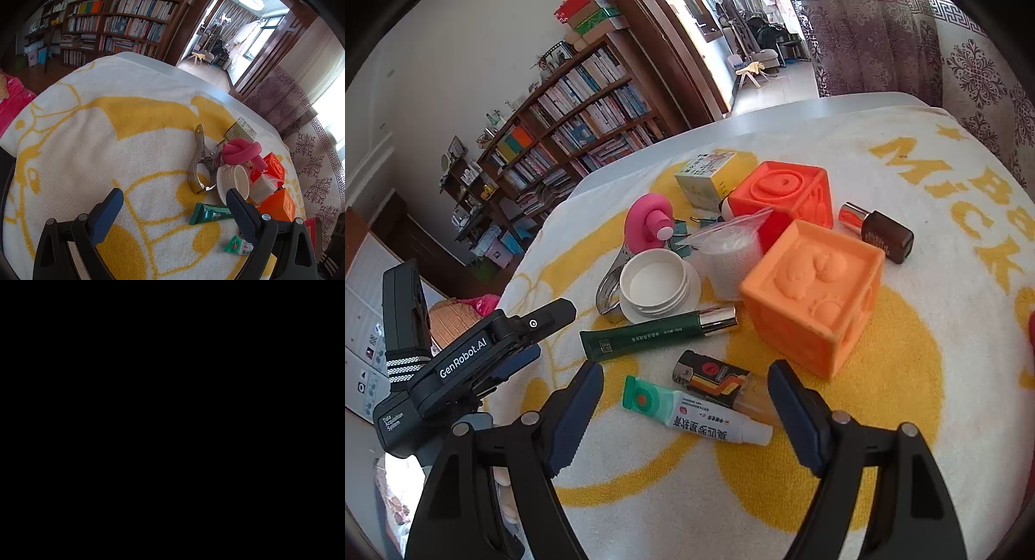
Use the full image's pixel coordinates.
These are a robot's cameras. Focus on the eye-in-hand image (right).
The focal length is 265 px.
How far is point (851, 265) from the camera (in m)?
0.103
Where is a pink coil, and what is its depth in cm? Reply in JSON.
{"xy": [647, 222], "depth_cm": 18.0}
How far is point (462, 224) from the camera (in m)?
2.065
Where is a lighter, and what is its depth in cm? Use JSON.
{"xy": [715, 379], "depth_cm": 14.3}
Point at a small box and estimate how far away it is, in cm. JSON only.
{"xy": [708, 179], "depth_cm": 21.4}
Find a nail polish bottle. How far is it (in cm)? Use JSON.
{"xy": [878, 231], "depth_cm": 13.7}
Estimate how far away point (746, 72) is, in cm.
228.3
